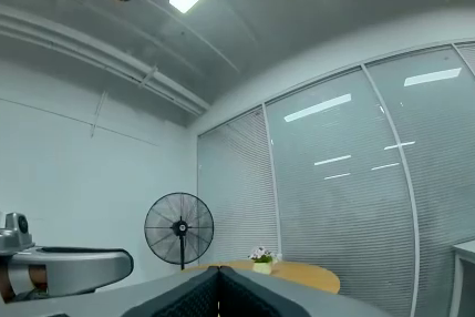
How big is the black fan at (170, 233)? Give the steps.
Physical size ≈ 75.1 cm
Edge pixels: (150, 248), (208, 208)
Size in pixels = √((208 − 150)² + (248 − 208)²) = 70 px
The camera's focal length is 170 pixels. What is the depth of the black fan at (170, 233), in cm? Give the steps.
Distance from the camera = focal length × physical size / size in pixels = 170 × 75.1 / 70 = 182.4 cm
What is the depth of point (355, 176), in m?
1.11
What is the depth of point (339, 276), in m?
1.05
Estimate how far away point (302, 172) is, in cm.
140.7
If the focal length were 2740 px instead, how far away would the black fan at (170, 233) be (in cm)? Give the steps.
Distance from the camera = focal length × physical size / size in pixels = 2740 × 75.1 / 70 = 2939.6 cm
